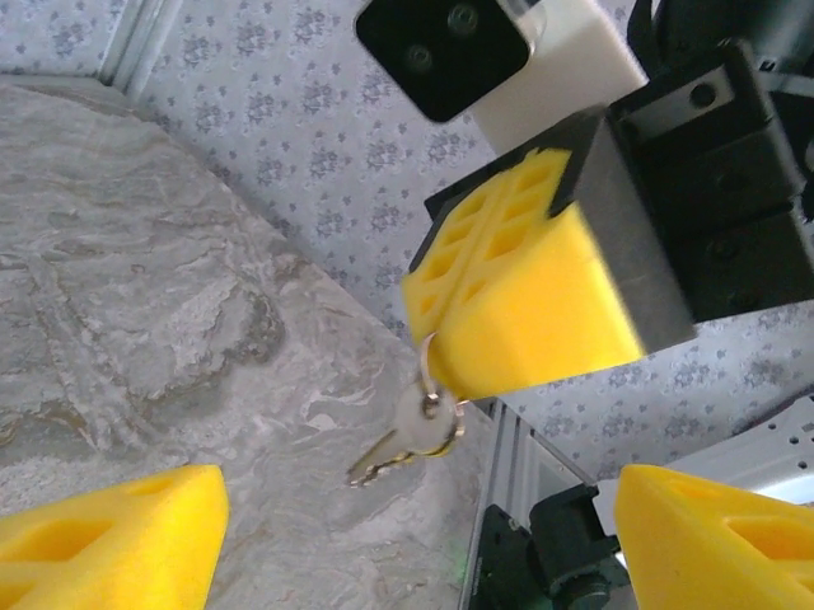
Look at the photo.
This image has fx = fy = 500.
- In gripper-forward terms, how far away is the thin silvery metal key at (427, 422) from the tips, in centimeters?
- 0.9 centimeters
